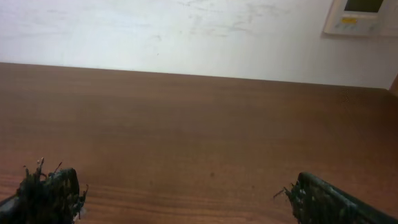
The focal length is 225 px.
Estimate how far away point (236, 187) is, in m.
0.303
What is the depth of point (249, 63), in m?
0.607
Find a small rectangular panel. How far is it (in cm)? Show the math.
Pixel: (364, 6)
Edges: (332, 5), (391, 8)
Apparent size = sqrt((391 - 332)**2 + (8 - 5)**2) = 59 px
Real size ~ 13.4 cm
Depth = focal length * real size / apparent size = 225 * 13.4 / 59 = 51.1 cm
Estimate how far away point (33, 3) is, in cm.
54.8
